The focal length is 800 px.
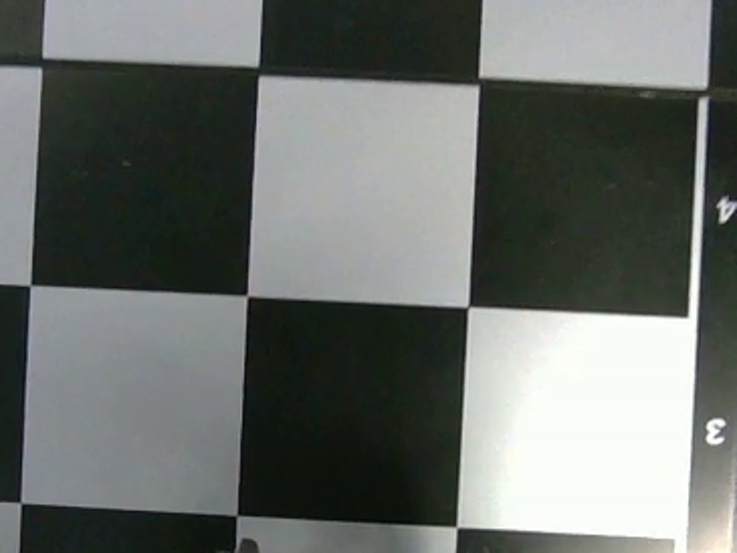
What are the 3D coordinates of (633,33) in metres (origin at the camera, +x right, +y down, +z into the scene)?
(0.038, -0.034, 0.115)

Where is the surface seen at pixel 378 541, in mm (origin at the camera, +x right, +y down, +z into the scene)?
(1, 38, 111)

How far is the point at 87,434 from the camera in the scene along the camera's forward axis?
0.367 feet

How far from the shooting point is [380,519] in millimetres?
111

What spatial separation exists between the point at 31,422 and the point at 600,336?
82mm

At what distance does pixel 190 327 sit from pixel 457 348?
3.8 cm

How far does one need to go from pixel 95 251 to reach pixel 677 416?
8.6 cm

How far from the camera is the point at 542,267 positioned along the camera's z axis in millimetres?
113

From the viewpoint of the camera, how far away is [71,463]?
0.367 ft

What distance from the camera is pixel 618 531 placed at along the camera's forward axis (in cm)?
11.1

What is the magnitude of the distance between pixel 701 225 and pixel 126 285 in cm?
8.2

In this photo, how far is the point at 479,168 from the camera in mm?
114

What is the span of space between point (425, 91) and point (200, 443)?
2.34 inches

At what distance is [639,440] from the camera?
0.11 metres

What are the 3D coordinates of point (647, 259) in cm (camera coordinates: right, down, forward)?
(4.0, -0.2, 11.3)

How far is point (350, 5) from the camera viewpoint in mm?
115

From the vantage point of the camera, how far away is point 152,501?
0.366 ft

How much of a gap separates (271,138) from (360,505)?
0.177 feet
